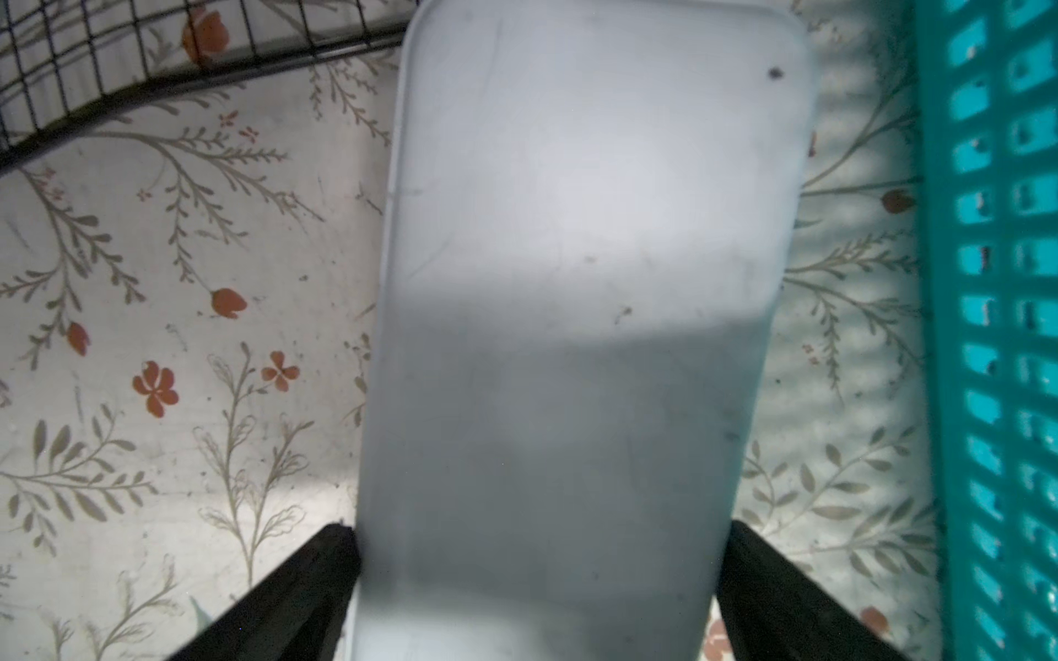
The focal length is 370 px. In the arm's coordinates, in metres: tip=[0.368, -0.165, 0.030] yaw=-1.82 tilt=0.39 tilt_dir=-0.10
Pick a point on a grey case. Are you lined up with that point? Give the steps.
Grey case: at (572, 258)
Where the gripper would land: (528, 537)
Error right in the picture ~ 0.010 m
Error up in the picture ~ 0.066 m
Picture right, in the arm's axes = (cos(yaw), sin(yaw)) = (cos(-1.82), sin(-1.82)) = (-0.247, -0.969)
Picture up, in the arm's axes = (-sin(yaw), cos(yaw)) = (0.969, -0.247)
Move = error right * picture right + error up * picture up = 0.010 * (-0.247, -0.969) + 0.066 * (0.969, -0.247) = (0.061, -0.026) m
New position = tip + move = (0.368, -0.165) + (0.061, -0.026) = (0.429, -0.191) m
Length of the move = sqrt(0.061**2 + (-0.026)**2) = 0.066 m
Lined up (within 0.02 m)? 0.066 >= 0.02, so no
